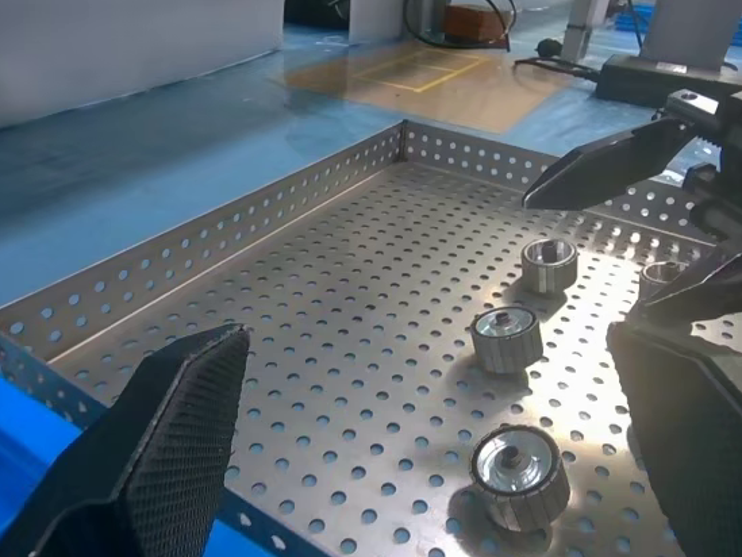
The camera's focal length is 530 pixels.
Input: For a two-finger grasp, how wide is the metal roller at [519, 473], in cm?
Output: Around 3.2 cm across.
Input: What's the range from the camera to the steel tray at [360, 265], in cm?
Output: Roughly 36.3 cm.
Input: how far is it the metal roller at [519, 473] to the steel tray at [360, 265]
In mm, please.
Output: I'd say 198 mm.
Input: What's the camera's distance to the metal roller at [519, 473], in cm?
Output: 19.6 cm.
